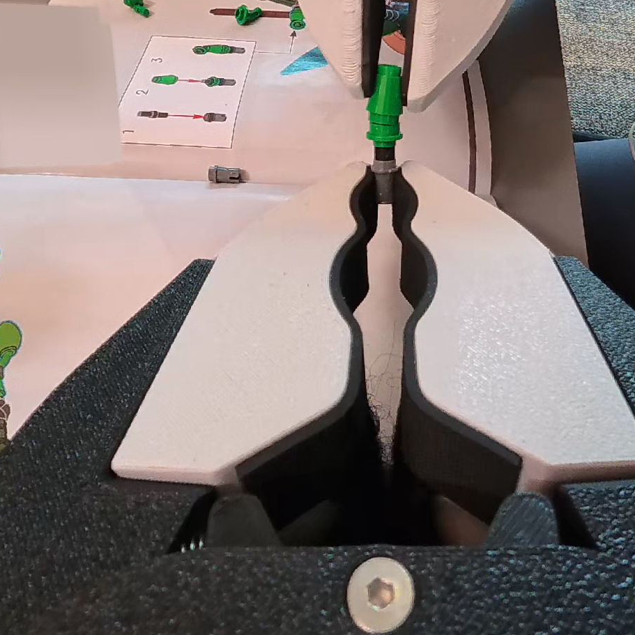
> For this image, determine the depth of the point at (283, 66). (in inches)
8.1in
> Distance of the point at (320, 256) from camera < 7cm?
no
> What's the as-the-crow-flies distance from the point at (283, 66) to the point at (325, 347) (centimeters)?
16.1cm
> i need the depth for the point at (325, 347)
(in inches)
3.2in
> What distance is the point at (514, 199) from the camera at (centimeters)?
18.1cm
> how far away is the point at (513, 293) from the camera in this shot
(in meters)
0.086m
